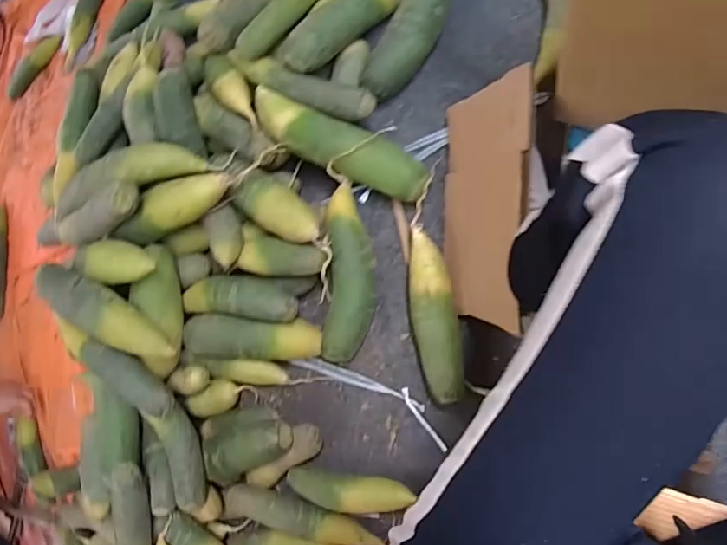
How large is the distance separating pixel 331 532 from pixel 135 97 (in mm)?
646

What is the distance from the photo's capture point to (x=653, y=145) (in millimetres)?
198

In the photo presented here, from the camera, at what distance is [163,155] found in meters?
0.659

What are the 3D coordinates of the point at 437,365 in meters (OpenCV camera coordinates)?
(0.088, 0.110, 0.625)

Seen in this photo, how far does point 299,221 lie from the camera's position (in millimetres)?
637

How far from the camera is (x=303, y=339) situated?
686mm

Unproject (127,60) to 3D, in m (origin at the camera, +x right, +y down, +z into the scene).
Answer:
(-0.384, -0.334, 0.728)

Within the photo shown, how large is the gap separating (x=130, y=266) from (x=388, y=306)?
0.337 m

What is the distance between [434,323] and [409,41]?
1.200 feet

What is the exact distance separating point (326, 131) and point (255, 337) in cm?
27.4

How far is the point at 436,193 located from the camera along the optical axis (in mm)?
668

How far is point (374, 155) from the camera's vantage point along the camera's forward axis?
65.2 centimetres

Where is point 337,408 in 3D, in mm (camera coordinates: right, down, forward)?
(-39, 181, 709)

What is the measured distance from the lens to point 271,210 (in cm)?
64.6

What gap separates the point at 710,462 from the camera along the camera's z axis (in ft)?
1.669

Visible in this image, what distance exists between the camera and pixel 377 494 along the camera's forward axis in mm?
640
